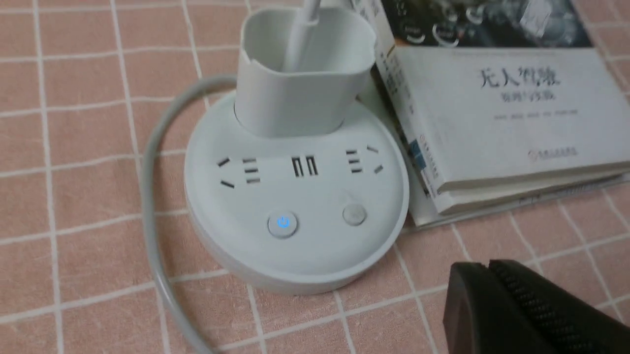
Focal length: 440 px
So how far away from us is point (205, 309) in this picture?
247mm
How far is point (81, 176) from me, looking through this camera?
267mm
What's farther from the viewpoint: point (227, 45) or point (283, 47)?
point (227, 45)
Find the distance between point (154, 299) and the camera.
245mm
